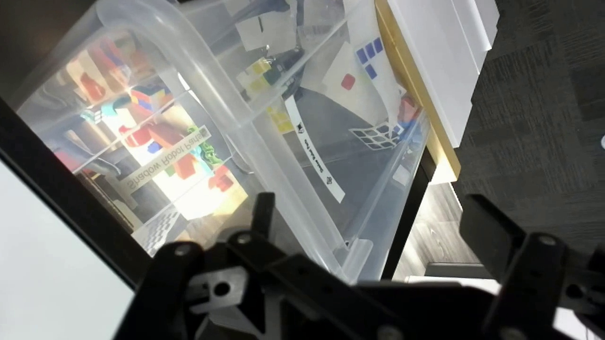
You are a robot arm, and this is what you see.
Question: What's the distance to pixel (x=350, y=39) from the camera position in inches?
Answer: ~14.1 inches

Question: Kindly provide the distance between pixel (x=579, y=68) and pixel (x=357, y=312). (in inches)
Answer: ~55.5 inches

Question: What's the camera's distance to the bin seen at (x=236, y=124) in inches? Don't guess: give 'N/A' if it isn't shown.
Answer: ~6.8 inches

